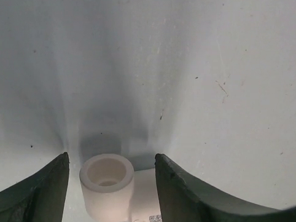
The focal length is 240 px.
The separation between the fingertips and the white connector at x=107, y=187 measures 1.8 centimetres.
